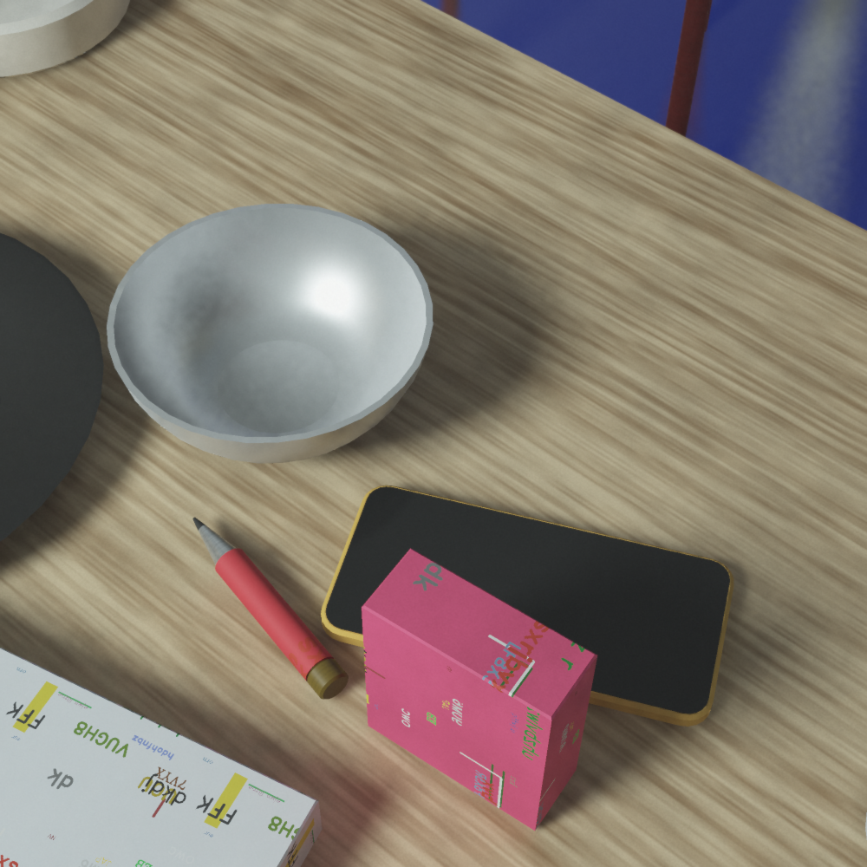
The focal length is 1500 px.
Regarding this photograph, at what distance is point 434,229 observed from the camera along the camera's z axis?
0.76 metres

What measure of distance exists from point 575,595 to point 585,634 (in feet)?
0.06

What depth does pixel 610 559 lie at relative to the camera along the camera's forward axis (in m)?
0.62

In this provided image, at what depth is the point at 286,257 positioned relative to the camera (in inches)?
27.82

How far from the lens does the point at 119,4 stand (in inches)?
33.49

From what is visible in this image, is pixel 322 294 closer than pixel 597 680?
No

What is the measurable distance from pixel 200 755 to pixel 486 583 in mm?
139

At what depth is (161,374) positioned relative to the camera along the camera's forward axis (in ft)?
2.21

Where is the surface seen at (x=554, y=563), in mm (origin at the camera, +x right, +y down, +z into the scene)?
(50, 54, 624)

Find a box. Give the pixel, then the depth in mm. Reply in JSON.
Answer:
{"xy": [475, 687], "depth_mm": 506}

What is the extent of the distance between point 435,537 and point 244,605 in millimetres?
85

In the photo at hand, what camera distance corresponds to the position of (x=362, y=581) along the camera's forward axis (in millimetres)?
618

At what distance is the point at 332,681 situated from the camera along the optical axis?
583 millimetres

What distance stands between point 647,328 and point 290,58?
27.4cm

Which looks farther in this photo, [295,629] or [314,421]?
[314,421]

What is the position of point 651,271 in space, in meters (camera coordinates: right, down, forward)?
(0.108, -0.080, 0.742)

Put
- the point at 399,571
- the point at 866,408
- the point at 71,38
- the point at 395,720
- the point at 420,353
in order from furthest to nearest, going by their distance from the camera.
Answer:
the point at 71,38 → the point at 866,408 → the point at 420,353 → the point at 395,720 → the point at 399,571

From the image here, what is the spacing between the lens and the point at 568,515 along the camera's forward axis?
0.65m

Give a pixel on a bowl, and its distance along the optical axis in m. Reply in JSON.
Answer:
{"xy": [270, 330], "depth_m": 0.708}
